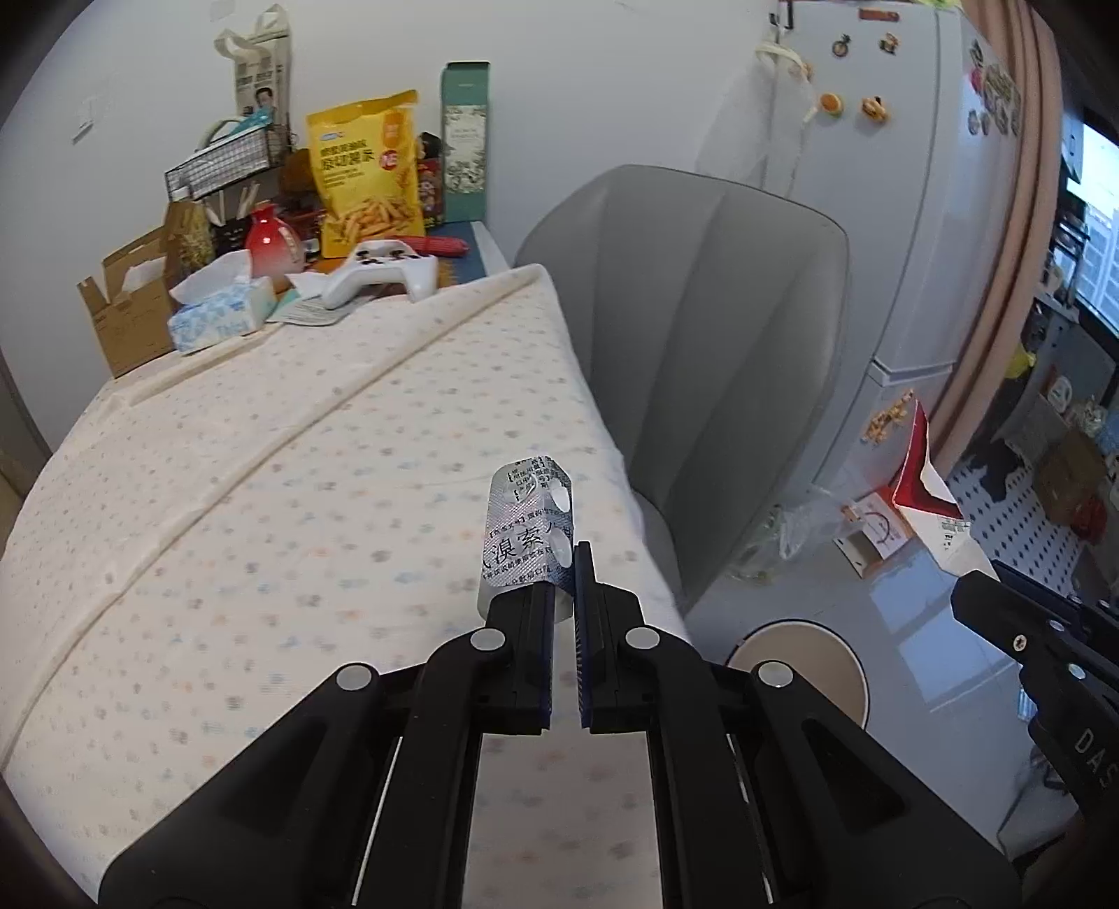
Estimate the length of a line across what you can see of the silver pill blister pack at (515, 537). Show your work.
True span ~ 2.5 cm
Edge pixels: (484, 536), (573, 540)
Span in the image = sqrt((573 - 484)**2 + (540 - 536)**2) = 89 px
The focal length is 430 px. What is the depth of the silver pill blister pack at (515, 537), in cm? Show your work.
Depth = focal length * true span / span in the image = 430 * 2.5 / 89 = 12.1 cm
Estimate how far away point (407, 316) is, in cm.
37.8
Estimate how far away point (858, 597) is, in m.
0.952
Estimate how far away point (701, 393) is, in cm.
52.1
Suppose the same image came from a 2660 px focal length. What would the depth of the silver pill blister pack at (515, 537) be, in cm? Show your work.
Depth = focal length * true span / span in the image = 2660 * 2.5 / 89 = 74.7 cm
